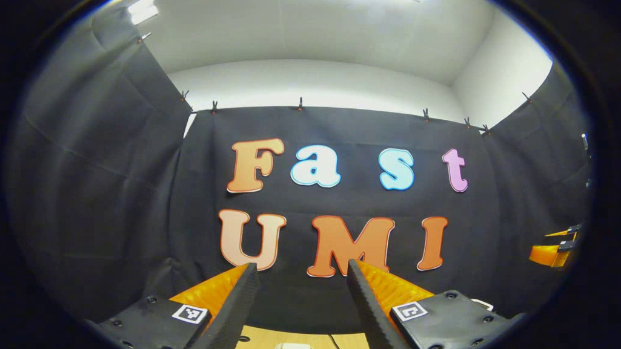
> How far is pixel (265, 190) from where the picture was taken? Answer in metres.
0.794 m from the camera.
> Which sits closer to the camera, pixel (300, 34) or pixel (172, 133), in this frame?
It's pixel (172, 133).
> I want to know how far pixel (255, 185) is from the camera. Answer in metres.
0.803 m, roughly.
